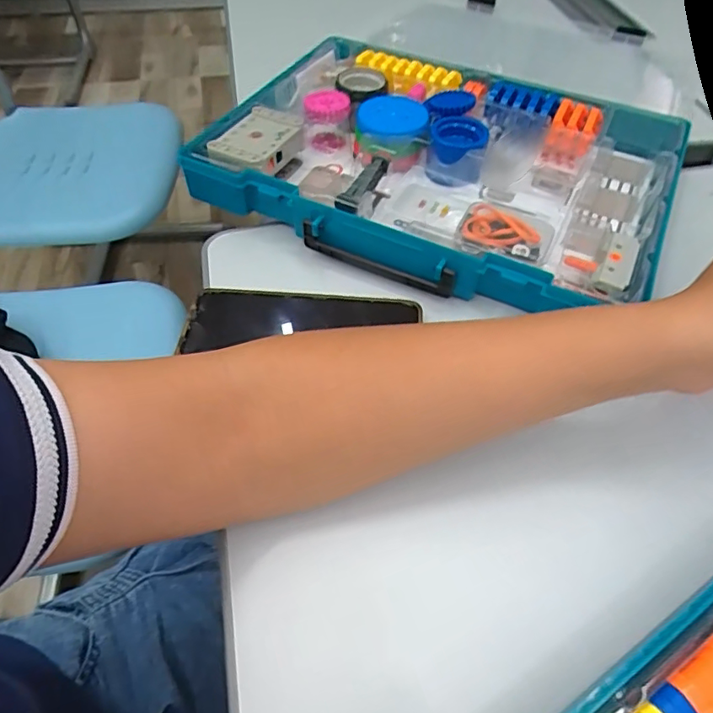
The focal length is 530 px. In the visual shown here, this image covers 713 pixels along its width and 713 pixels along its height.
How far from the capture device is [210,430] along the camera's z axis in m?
0.24

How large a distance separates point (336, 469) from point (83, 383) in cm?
12.1

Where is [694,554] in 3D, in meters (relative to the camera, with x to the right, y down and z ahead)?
(0.180, 0.106, 0.282)

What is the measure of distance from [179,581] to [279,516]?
0.21 metres

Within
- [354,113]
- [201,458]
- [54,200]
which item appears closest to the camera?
[201,458]

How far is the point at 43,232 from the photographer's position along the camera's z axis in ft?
2.78

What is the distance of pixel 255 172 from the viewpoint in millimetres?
396

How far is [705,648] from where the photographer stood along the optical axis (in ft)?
0.72

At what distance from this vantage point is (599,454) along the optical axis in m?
0.31

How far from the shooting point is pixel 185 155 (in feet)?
1.34

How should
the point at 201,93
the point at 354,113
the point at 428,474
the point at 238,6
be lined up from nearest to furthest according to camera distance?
the point at 428,474, the point at 354,113, the point at 238,6, the point at 201,93

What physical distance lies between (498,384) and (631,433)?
117 mm

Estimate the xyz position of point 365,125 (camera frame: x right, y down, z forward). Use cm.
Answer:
(0.7, -19.0, 43.4)

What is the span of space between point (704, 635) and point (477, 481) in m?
0.12

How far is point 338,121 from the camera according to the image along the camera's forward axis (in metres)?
0.45

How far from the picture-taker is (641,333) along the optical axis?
25.0 centimetres

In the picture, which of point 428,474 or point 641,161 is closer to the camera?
point 428,474

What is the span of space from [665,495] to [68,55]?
200.9cm

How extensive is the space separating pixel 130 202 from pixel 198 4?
111.1 centimetres

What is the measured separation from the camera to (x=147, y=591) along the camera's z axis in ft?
1.41

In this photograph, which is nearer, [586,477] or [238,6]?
[586,477]

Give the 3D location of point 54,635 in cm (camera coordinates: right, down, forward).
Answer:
(-23.0, 21.2, 40.1)
